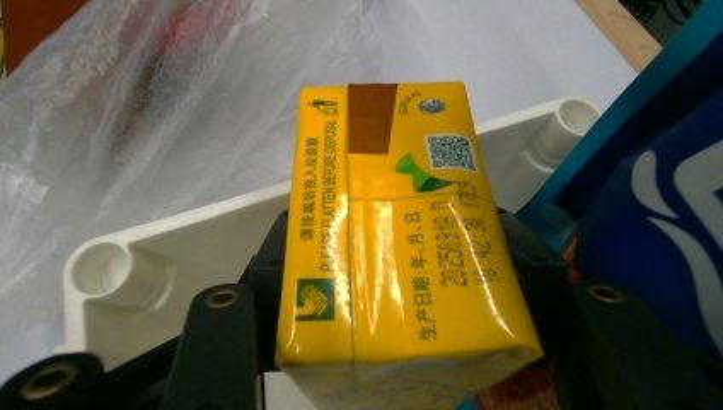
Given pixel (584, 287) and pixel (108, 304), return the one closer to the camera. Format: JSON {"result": "pixel (584, 287)"}
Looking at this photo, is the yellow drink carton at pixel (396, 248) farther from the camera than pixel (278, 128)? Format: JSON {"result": false}
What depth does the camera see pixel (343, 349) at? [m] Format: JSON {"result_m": 0.064}
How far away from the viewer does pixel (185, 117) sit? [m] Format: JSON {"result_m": 0.137}
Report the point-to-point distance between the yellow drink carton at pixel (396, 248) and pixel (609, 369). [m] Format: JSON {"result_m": 0.038}
